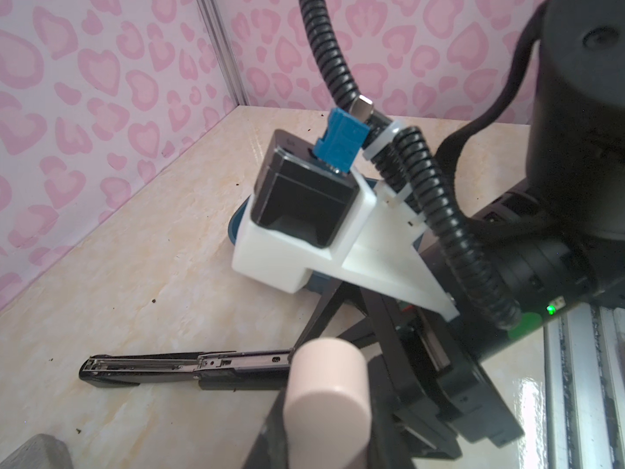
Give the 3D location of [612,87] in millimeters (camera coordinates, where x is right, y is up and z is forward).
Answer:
(63, 29, 58)

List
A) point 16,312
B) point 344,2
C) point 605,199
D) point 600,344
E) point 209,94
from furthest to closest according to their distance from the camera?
point 209,94 → point 344,2 → point 16,312 → point 600,344 → point 605,199

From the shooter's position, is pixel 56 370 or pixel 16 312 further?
pixel 16 312

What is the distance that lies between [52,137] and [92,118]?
73 millimetres

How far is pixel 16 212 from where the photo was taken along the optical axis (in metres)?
0.492

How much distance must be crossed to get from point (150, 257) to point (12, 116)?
0.283 metres

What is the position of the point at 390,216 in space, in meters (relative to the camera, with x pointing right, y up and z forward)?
(0.031, 0.007, 0.117)

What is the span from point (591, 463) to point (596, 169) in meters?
0.287

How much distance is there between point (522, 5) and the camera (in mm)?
484

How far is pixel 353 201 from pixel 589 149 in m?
0.062

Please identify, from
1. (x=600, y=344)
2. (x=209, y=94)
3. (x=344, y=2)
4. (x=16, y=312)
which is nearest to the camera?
(x=600, y=344)

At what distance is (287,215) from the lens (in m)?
0.097

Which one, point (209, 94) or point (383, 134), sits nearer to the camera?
point (383, 134)

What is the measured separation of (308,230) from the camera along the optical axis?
3.95 inches

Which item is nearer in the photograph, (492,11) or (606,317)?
(606,317)

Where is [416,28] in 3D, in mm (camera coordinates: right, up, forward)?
(206, 380, 573)

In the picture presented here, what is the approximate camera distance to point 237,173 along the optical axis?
599 millimetres

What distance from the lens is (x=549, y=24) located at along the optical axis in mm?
70

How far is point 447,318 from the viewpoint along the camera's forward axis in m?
0.115

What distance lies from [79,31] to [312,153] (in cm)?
64.9

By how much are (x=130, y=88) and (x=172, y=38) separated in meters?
0.152

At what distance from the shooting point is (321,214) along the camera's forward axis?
0.321ft

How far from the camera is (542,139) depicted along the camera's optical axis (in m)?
0.084
